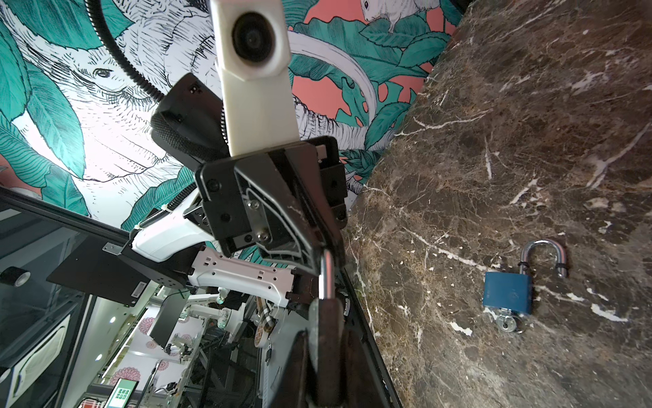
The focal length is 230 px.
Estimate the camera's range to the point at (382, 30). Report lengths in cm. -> I'd say 62.6 cm.
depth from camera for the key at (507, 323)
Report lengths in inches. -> Roughly 9.9 in from the viewpoint.
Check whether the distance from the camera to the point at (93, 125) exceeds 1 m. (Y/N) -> N.
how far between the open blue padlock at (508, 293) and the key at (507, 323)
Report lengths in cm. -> approx 3.0 cm
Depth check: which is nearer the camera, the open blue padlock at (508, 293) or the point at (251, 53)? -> Going with the point at (251, 53).
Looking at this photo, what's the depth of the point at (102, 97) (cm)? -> The depth is 56.4 cm.
